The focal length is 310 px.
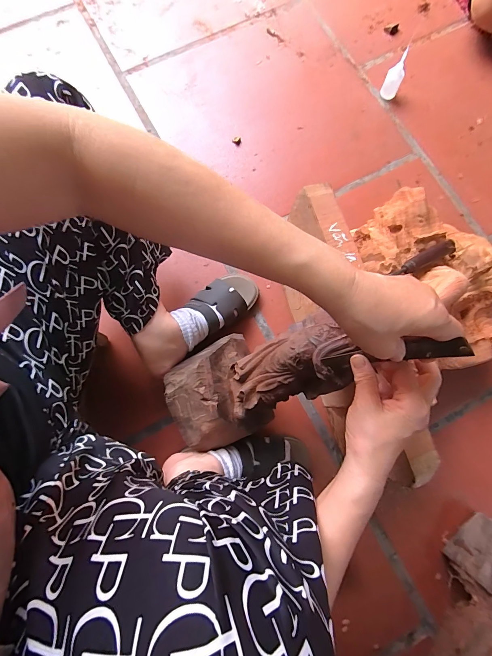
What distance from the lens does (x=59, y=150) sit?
0.176m

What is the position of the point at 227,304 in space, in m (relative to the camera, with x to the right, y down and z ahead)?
(-0.035, -0.043, 0.570)

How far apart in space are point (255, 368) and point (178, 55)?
2.682ft

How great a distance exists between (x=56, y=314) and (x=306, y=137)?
648 millimetres

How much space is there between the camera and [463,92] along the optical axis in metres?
0.749

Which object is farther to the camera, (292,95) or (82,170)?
(292,95)

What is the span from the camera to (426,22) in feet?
2.584

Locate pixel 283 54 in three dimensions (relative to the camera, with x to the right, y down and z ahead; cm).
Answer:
(9.2, -67.6, 76.4)

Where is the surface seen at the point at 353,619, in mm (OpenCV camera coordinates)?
(181, 492, 521)

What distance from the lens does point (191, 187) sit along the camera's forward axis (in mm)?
200

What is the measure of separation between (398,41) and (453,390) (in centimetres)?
86.2

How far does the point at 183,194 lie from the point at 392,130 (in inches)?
29.81

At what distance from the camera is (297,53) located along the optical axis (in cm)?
75.9

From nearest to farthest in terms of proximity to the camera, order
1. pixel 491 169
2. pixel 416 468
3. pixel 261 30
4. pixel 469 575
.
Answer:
pixel 416 468 < pixel 469 575 < pixel 491 169 < pixel 261 30

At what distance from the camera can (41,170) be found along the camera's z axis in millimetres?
176

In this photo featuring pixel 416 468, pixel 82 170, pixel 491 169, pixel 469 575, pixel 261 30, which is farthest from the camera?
pixel 261 30

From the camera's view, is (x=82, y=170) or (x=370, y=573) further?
(x=370, y=573)

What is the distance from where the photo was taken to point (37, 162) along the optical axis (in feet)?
0.566

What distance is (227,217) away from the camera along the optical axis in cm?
21.0

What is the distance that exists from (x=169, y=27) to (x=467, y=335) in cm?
97.7

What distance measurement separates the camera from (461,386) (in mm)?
607

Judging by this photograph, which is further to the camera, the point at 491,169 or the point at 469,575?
the point at 491,169

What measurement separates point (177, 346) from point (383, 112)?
2.408ft
